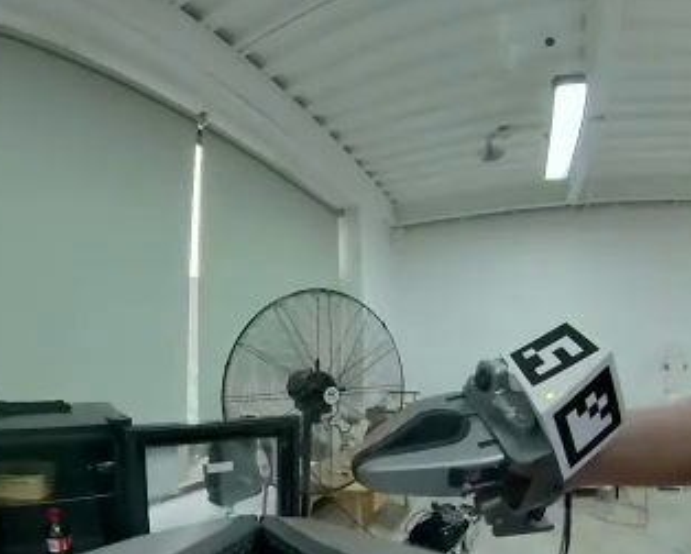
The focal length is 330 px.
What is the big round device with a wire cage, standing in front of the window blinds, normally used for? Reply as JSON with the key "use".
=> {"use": "moving air to cool or ventilate a room"}
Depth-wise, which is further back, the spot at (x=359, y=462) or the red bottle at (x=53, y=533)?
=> red bottle at (x=53, y=533)
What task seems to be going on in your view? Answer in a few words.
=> Someone moving a marker-tagged gripper device
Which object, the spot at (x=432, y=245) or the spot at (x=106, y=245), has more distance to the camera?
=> spot at (x=432, y=245)
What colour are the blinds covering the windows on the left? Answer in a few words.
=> Pale greyish green
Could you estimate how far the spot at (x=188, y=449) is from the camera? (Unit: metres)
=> 0.566
